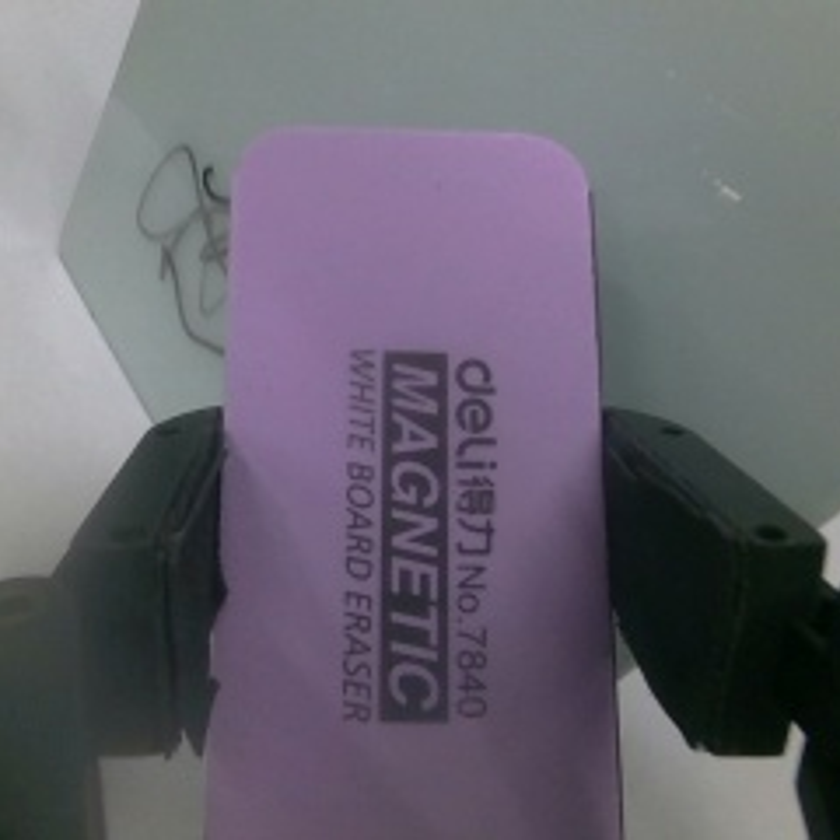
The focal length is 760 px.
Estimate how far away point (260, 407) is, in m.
0.084
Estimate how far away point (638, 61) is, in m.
0.120
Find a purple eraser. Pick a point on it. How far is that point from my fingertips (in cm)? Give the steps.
Where the fingertips would meet: at (402, 463), depth ≈ 11.2 cm
Purple eraser: at (411, 726), depth ≈ 7.8 cm
Ahead = object depth - fingertip depth = 7.8 - 11.2 = -3.4 cm
Right of the fingertips ≈ -0.2 cm
Down from the fingertips ≈ 2.5 cm
Straight-line distance = √(ahead² + right² + down²) = √((-3.4)² + (-0.2)² + 2.5²) = 4.2 cm
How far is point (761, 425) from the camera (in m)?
0.110
